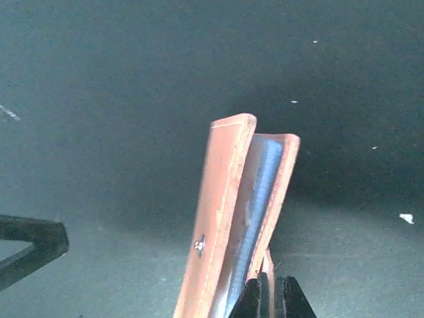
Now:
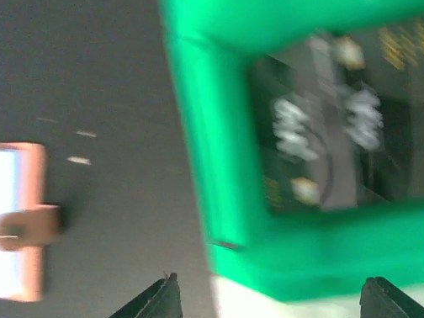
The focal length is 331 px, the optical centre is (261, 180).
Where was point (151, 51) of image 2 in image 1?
out of view
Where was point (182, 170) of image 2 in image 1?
out of view
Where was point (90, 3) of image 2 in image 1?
out of view
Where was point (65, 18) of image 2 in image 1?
out of view
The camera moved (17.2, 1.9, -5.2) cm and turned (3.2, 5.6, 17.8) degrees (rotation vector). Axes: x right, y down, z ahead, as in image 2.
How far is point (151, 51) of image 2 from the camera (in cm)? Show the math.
Match in image 1: out of view, so can't triangulate
Depth ≈ 20.3 cm
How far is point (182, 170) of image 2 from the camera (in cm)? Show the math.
Match in image 1: out of view, so can't triangulate
Depth ≈ 19.9 cm
